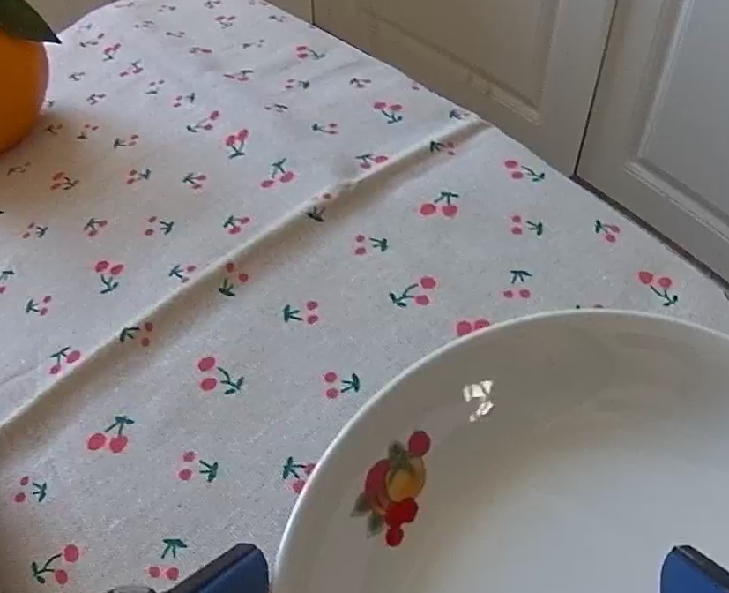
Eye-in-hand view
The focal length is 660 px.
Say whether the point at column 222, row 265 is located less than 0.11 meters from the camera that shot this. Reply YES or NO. NO
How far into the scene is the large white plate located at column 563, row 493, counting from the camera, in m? Estimated at 0.176 meters.
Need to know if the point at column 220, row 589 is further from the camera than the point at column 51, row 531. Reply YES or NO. NO
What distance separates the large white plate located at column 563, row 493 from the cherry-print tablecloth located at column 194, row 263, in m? It comes to 0.161 meters.
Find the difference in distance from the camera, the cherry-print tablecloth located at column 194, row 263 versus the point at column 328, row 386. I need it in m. 0.039 meters, approximately.
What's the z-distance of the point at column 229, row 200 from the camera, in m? I'd say 0.277 meters.
